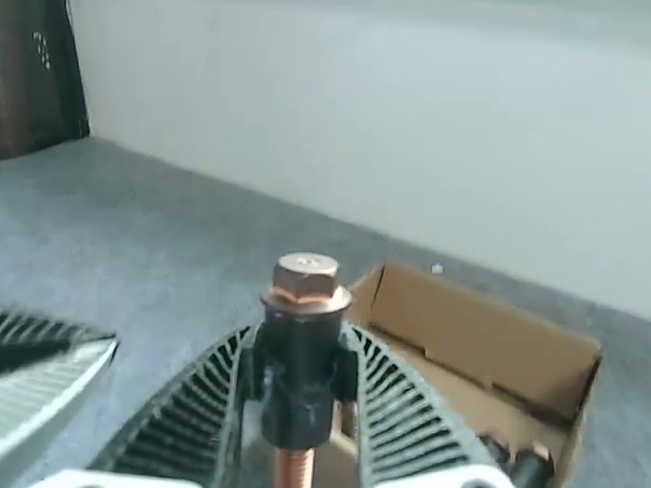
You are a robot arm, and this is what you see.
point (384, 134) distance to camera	18.6in
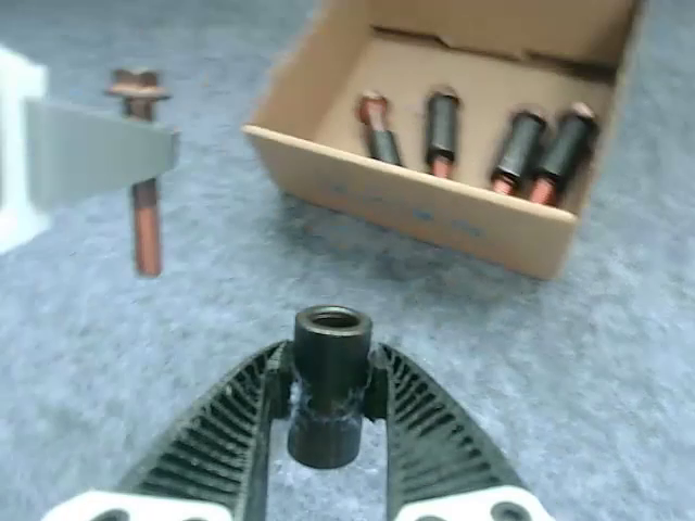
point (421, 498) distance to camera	3.1in
